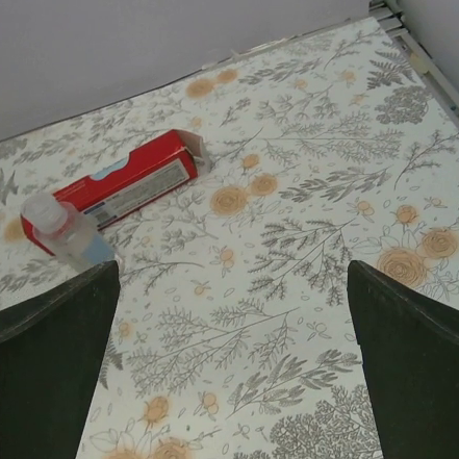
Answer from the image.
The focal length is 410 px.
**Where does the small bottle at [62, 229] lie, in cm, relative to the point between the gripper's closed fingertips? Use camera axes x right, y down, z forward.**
-14.2, -1.0, 19.0

